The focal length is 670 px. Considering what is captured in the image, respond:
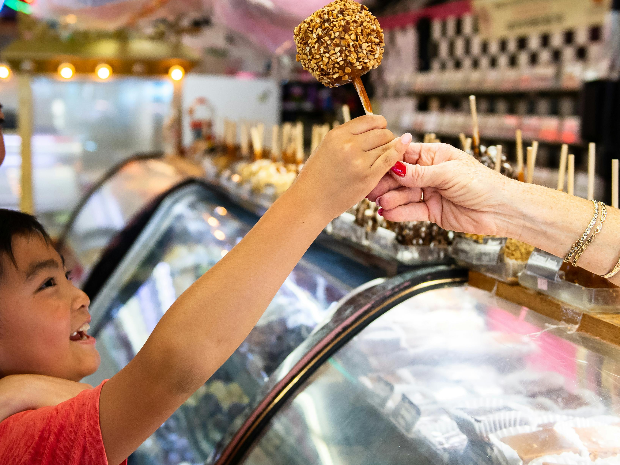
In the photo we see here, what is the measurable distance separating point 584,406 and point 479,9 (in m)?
5.93

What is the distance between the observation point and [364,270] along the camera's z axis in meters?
1.88

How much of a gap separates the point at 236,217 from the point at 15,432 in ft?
5.84

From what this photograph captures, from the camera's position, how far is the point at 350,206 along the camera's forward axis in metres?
0.97

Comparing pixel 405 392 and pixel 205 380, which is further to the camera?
pixel 405 392

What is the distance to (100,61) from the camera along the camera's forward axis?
188 inches

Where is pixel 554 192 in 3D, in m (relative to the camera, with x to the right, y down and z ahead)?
(0.47, -0.08, 1.25)

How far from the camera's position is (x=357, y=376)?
1.55m

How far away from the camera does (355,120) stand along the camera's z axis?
0.94 m

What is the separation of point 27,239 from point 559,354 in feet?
3.47

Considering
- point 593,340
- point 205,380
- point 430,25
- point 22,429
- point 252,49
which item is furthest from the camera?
point 430,25

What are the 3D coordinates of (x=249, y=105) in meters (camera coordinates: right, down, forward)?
(-0.83, -1.76, 9.27)

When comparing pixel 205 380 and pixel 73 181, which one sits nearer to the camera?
pixel 205 380

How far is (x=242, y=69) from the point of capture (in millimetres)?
4707

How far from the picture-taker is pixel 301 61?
112 centimetres

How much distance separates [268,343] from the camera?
2.00 meters

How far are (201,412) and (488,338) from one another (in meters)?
1.05

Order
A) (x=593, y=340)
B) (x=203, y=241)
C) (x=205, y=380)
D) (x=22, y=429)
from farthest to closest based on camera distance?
1. (x=203, y=241)
2. (x=593, y=340)
3. (x=22, y=429)
4. (x=205, y=380)

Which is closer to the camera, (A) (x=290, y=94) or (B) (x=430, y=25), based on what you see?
(B) (x=430, y=25)

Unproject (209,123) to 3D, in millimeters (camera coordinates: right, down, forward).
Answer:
(-720, -789, 4881)

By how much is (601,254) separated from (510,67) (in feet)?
18.2

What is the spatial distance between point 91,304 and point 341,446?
6.90 ft

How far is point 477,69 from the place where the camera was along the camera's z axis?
6.63 meters
